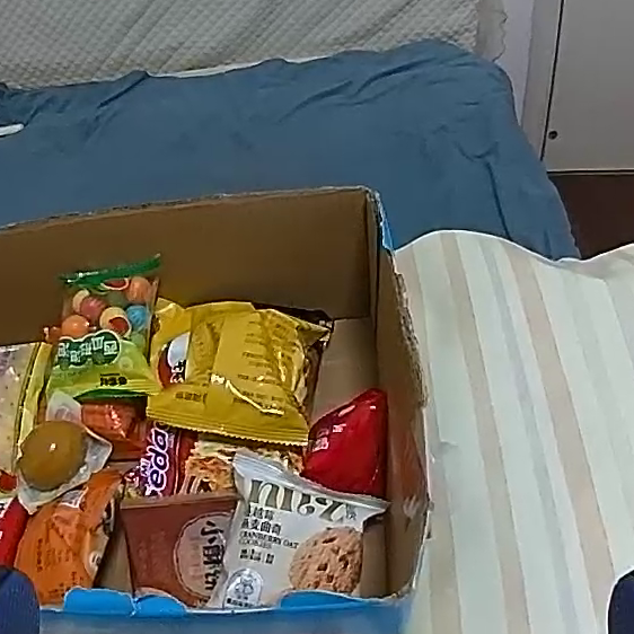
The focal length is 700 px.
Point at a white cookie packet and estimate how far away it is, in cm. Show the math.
Location: (298, 535)
Opposite edges: (231, 530), (361, 554)
Size in pixels = √((361 − 231)² + (554 − 530)²) = 132 px
True size ≈ 5.8 cm
Depth = focal length × true size ÷ size in pixels = 700 × 5.8 ÷ 132 = 30.8 cm
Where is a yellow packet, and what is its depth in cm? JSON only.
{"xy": [247, 367], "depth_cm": 36.4}
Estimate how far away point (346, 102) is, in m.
1.197
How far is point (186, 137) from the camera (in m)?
1.166
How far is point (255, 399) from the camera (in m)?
0.353
